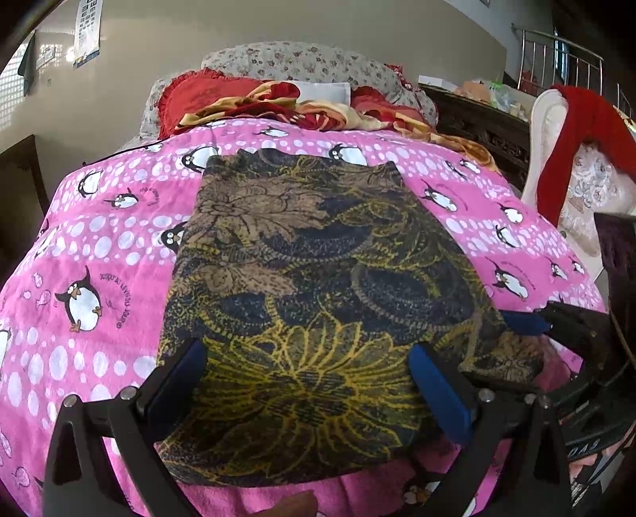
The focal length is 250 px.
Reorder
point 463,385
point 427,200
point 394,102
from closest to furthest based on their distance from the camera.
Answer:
point 463,385 → point 427,200 → point 394,102

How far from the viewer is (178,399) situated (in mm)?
73

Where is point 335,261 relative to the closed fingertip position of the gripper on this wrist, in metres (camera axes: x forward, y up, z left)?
(0.008, 0.041, -0.016)

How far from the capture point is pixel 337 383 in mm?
96

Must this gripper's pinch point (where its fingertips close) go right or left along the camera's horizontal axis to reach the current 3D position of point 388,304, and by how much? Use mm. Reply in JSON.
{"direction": "right", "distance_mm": 42}

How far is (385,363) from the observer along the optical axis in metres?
0.102

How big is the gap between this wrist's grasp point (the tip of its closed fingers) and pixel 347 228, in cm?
7.4

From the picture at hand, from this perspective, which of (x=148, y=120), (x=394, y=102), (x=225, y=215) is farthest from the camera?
(x=394, y=102)

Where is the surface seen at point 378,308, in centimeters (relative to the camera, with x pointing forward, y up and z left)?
(11.9, -1.8, -3.6)

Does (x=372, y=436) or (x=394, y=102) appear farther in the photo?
(x=394, y=102)

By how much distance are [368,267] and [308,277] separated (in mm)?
35

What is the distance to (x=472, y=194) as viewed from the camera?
0.287 m

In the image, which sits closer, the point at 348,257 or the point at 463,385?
the point at 463,385

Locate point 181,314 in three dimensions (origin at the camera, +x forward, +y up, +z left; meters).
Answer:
(0.109, -0.021, 0.063)

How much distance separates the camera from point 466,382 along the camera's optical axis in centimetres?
6.8

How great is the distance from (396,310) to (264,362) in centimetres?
7.0

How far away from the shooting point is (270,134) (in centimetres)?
29.3

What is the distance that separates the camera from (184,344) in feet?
0.297

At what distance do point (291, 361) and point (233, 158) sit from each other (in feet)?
0.743

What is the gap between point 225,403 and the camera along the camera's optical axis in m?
0.087

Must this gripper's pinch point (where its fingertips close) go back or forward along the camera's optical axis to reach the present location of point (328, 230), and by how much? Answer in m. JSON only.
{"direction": "forward", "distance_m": 0.025}

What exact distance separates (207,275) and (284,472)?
10.4cm

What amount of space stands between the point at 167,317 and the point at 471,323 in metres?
0.168

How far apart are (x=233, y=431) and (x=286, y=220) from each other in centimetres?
12.9

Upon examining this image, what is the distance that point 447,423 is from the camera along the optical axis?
0.063 m

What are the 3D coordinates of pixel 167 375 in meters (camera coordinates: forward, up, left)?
(0.072, -0.038, 0.051)

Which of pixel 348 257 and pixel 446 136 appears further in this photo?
pixel 446 136
